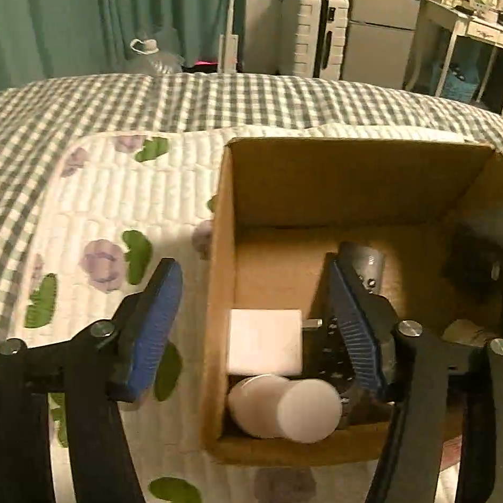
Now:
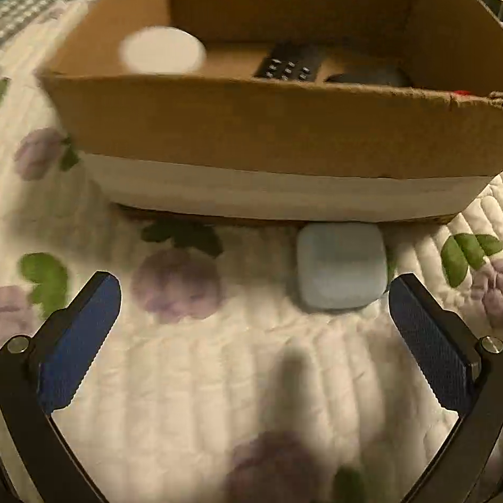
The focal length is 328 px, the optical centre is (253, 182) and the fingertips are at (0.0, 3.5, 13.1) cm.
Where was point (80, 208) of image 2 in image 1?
[184, 437]
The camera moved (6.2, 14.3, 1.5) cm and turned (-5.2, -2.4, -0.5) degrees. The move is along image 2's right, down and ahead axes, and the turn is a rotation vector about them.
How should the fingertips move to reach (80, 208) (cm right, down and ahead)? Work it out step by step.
In image 1: (184, 437)
Lens distortion: too large to triangulate
Estimated depth ≈ 17.4 cm
Right of the camera ≈ -10.2 cm
Down from the camera ≈ 1.5 cm
Offset = (right, down, depth) − fingertips = (-10.2, 1.5, 17.4) − (0.0, 3.5, 13.1) = (-10.2, -2.0, 4.3) cm
Would the fingertips close on that exact spot? no
